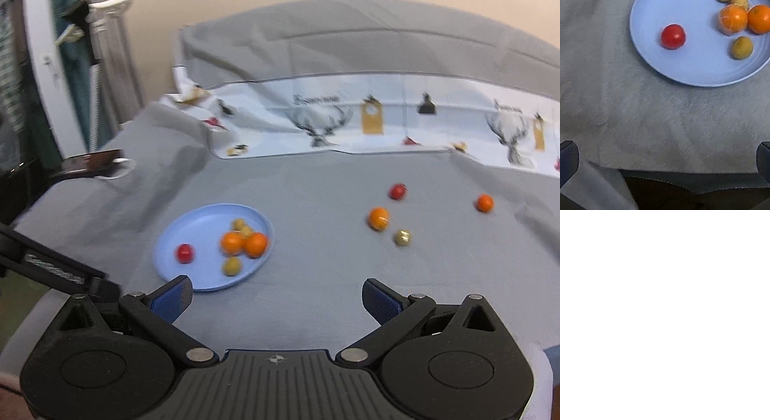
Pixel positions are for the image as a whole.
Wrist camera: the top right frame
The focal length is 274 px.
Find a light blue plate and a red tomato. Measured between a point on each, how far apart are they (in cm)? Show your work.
Light blue plate: pixel (654, 60), depth ≈ 33.0 cm
Red tomato: pixel (673, 36), depth ≈ 33.0 cm
Offset in the image plane ≈ 3.7 cm
Depth offset = 33.0 - 33.0 = 0.0 cm
Total distance = √(offset in the image plane² + depth offset²) = √(3.7² + 0.0²) = 3.7 cm
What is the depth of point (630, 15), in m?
0.343
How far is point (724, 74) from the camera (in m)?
0.325
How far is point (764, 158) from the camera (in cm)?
12.7
